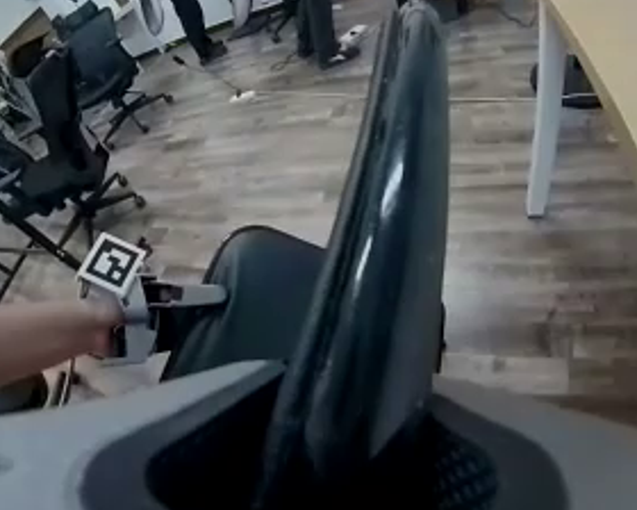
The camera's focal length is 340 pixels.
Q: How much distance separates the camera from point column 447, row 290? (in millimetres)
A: Maybe 1030 millimetres.
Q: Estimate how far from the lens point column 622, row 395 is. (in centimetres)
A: Looks like 69.9 centimetres.
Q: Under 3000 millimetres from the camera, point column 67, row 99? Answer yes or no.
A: yes
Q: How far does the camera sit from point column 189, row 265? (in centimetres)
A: The camera is 149.4 centimetres from point column 189, row 265.
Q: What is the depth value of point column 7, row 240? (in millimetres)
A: Estimated at 2394 millimetres.
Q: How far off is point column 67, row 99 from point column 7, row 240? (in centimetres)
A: About 179.6 centimetres apart.
